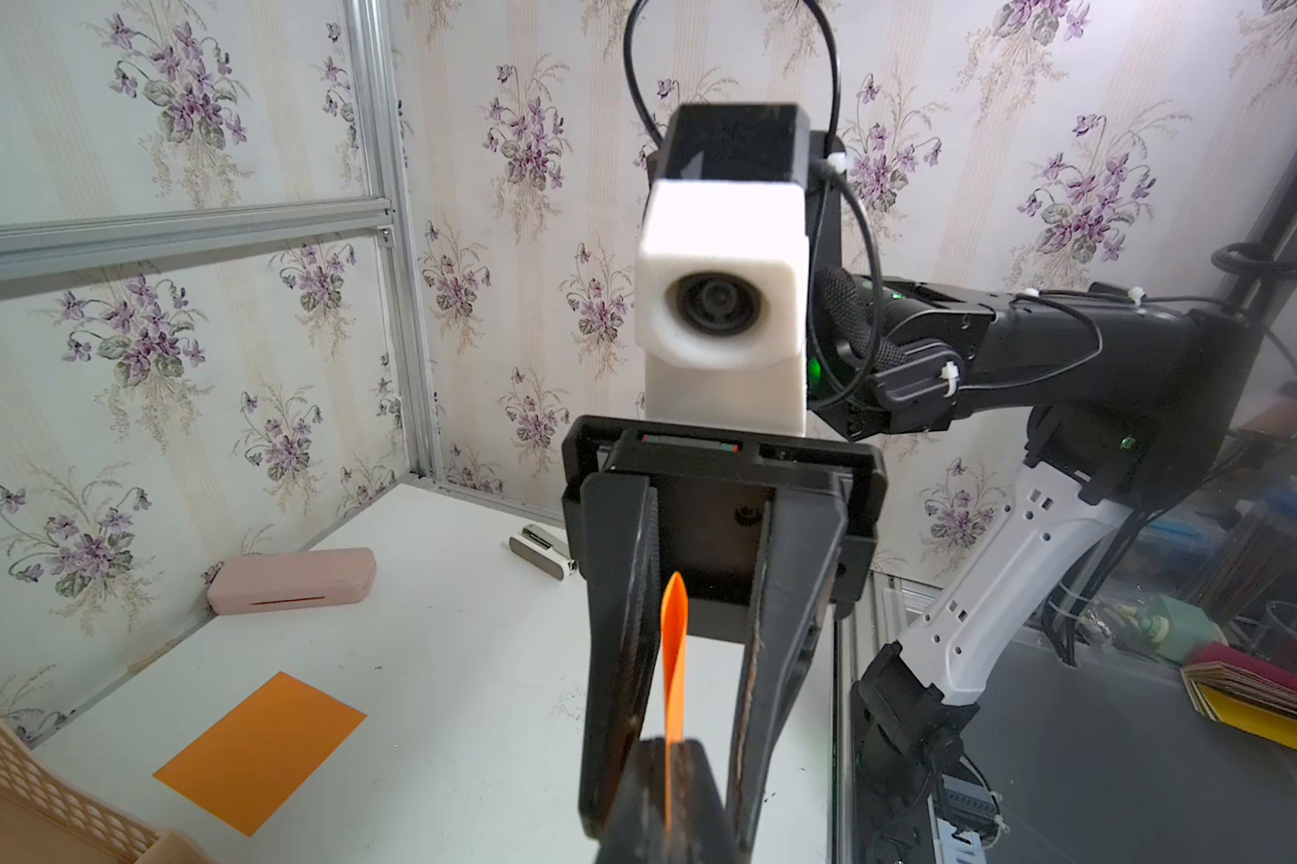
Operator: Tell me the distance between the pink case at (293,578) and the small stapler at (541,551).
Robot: Roughly 293 mm
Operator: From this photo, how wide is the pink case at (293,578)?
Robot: Roughly 71 mm
